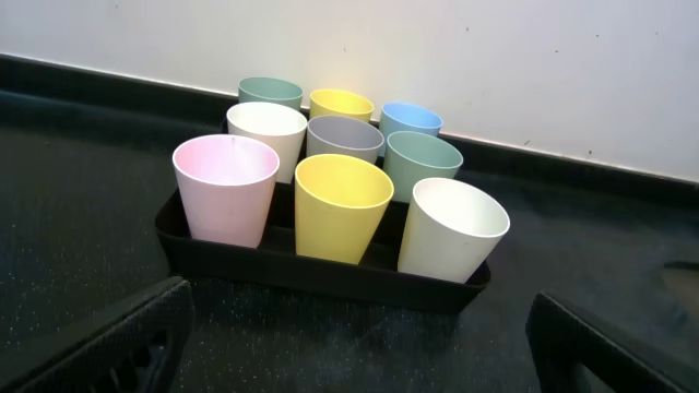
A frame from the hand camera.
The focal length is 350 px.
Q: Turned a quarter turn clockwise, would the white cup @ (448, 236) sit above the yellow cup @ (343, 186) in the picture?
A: No
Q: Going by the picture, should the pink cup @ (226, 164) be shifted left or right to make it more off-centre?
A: Left
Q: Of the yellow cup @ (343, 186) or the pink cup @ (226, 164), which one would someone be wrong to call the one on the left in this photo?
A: The yellow cup
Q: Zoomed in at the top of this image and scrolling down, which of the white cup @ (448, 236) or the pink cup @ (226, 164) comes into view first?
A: The pink cup
